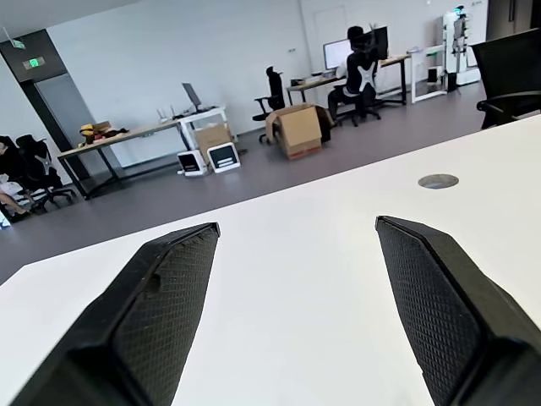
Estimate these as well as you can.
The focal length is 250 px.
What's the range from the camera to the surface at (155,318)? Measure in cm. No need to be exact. about 6 centimeters
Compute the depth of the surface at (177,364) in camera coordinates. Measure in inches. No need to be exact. about 3 inches
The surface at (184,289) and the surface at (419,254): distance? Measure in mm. about 67 millimeters
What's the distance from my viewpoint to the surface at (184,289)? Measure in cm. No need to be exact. about 8 centimeters
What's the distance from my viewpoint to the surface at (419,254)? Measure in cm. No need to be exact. about 7 centimeters
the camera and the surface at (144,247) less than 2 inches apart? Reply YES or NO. NO
